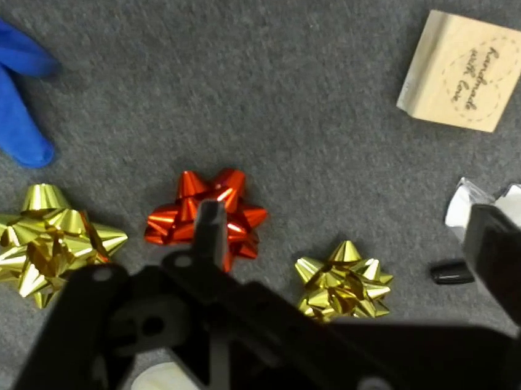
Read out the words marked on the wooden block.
It says "handmade with love".
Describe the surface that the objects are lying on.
They are on a dark grey surface that looks like felt or carpet.
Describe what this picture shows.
Shiny gift bows in gold and red, a wooden stamp block, part of a blue object and a few other small items lie on a grey surface, with dark gripper parts in the foreground.
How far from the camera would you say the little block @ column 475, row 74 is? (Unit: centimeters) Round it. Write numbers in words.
Twenty-two centimetres.
